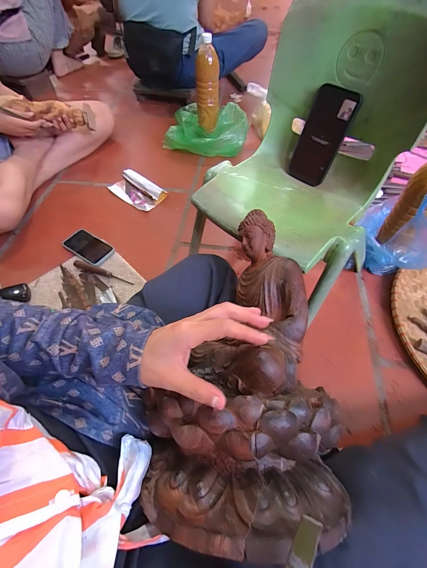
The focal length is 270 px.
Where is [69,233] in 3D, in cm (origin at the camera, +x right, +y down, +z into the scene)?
(-44.3, -15.5, 82.6)

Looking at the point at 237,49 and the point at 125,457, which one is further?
the point at 237,49

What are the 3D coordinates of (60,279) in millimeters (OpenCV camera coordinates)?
(-414, -11, 730)

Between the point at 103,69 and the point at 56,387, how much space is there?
1.767 meters

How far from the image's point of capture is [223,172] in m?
0.544

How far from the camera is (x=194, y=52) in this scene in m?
1.055

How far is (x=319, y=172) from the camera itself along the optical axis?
0.542 m

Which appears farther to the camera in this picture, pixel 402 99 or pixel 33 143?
pixel 33 143

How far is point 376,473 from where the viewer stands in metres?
0.326

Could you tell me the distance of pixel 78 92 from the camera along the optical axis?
1383mm

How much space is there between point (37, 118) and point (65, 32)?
82.3 cm

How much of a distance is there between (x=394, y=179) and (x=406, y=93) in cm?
58.4

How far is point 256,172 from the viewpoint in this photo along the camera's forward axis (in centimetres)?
55.5

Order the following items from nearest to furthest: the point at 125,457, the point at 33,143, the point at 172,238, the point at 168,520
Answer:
1. the point at 168,520
2. the point at 125,457
3. the point at 172,238
4. the point at 33,143

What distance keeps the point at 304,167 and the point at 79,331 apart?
515mm

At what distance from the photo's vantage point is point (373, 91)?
43.6 centimetres

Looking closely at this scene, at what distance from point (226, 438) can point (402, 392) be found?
479 millimetres

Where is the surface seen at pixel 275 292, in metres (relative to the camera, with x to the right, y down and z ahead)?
(0.084, 0.012, 0.364)

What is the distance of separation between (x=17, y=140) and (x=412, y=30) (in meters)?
1.053

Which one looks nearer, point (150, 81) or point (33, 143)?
point (33, 143)

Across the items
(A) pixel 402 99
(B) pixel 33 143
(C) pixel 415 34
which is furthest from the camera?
(B) pixel 33 143

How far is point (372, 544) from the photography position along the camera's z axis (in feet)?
0.869

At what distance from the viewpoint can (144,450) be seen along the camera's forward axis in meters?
0.303
